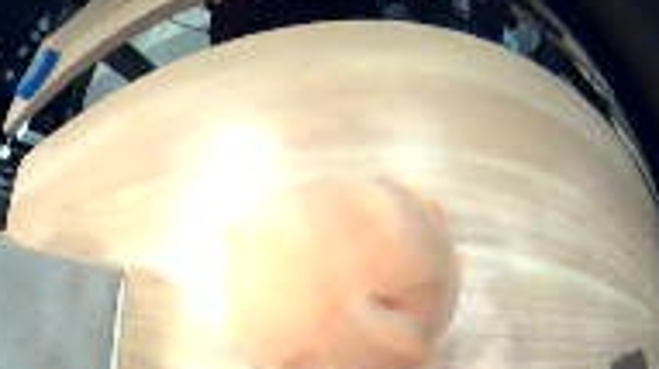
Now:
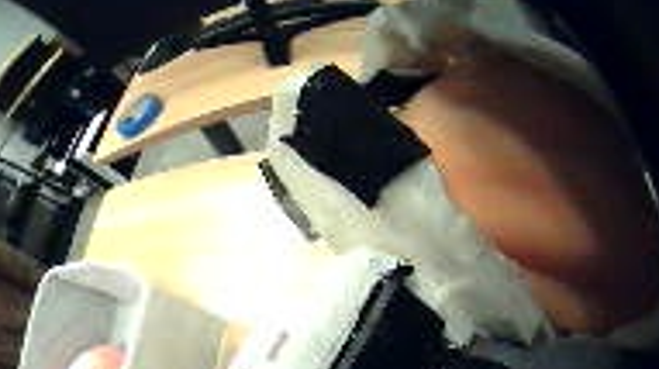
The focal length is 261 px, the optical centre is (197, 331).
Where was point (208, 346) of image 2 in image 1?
[98, 304]
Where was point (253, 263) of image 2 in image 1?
[149, 193]
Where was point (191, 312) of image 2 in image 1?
[52, 263]
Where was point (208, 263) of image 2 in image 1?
[104, 206]
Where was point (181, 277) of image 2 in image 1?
[80, 230]
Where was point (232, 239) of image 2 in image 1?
[127, 171]
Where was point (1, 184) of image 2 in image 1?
out of view
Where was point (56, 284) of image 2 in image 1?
out of view
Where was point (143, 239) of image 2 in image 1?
[48, 199]
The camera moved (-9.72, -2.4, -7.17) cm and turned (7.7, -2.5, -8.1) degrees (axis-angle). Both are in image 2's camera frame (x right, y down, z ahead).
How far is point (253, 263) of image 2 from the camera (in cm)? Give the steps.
Match in image 1: (149, 193)
Lens distortion: too large to triangulate
Depth by eye ≈ 34.5 cm
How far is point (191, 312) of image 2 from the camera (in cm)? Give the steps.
Match in image 1: (52, 263)
Lens distortion: too large to triangulate
Depth by eye ≈ 27.8 cm
